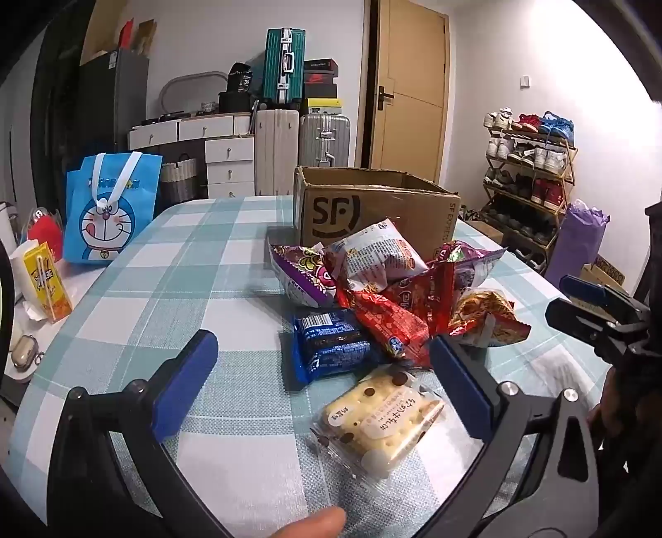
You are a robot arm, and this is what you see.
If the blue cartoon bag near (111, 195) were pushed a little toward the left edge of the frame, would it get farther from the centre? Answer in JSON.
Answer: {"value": "yes"}
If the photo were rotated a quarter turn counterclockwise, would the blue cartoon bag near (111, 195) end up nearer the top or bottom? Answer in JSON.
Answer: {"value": "bottom"}
